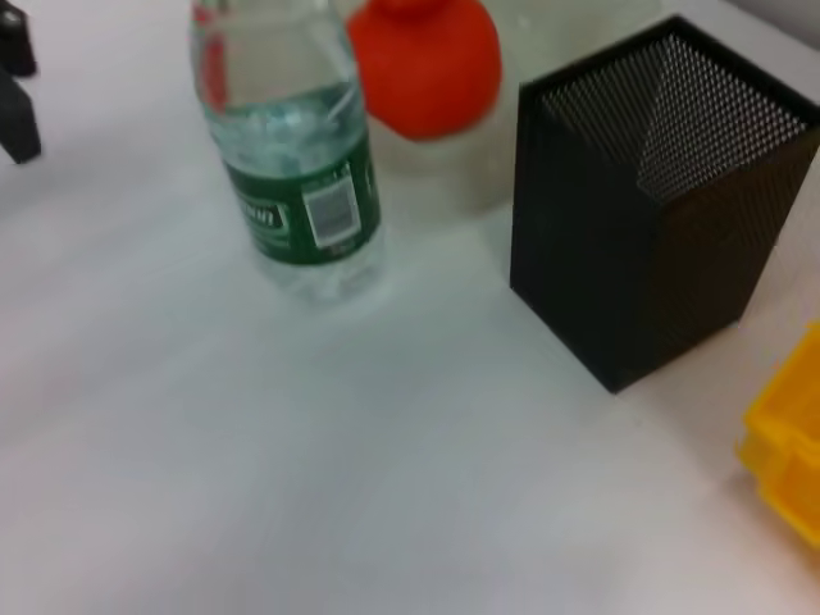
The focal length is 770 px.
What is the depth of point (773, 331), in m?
0.326
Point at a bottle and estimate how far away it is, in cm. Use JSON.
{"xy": [274, 64], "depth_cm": 26.2}
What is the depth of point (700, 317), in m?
0.303
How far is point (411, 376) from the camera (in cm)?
32.4
